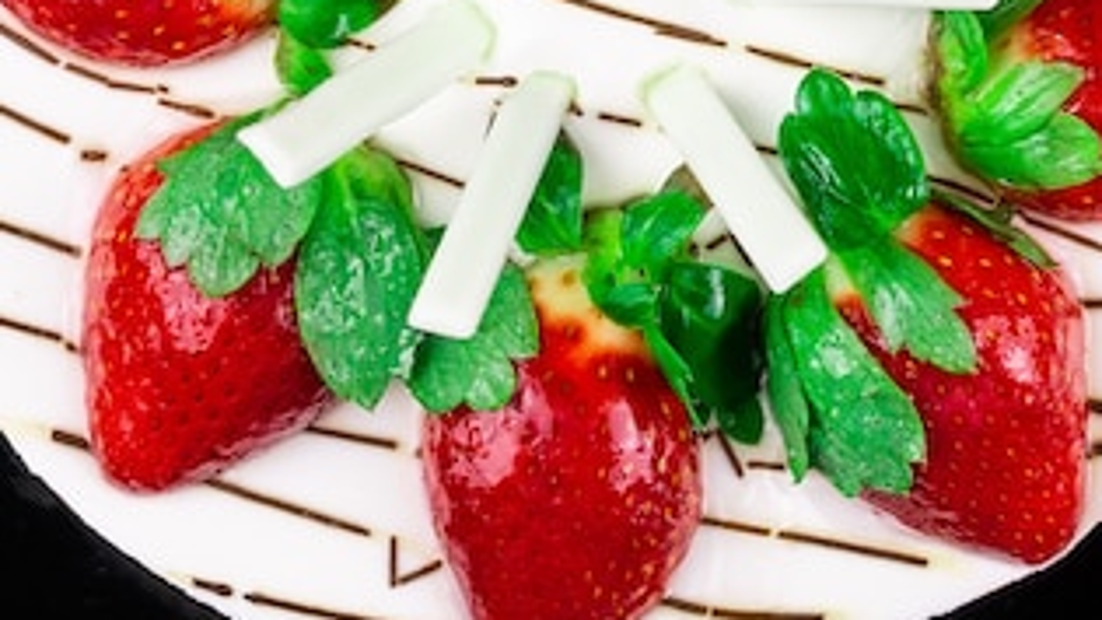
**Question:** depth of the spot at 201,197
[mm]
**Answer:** Close to 373 millimetres.

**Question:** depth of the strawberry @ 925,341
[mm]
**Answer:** Close to 371 millimetres.

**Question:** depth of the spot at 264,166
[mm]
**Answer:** Close to 371 millimetres.

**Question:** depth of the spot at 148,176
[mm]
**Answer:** Close to 382 millimetres.

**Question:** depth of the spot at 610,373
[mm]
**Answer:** Close to 378 millimetres.

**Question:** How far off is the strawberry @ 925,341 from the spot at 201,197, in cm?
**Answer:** My estimate is 7.8 centimetres.

